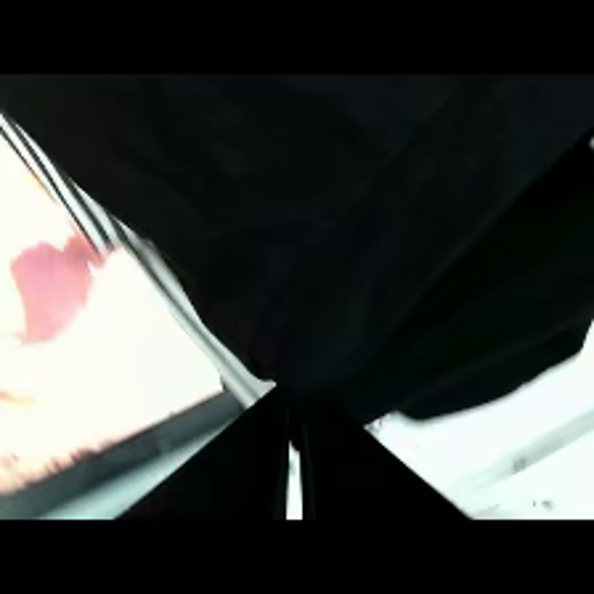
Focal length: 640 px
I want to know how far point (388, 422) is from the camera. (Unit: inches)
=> 15.3
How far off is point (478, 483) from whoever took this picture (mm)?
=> 412
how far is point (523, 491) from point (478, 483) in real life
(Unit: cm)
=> 3.4
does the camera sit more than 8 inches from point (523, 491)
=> Yes
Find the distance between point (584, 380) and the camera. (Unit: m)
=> 0.405
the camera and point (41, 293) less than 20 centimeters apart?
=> No
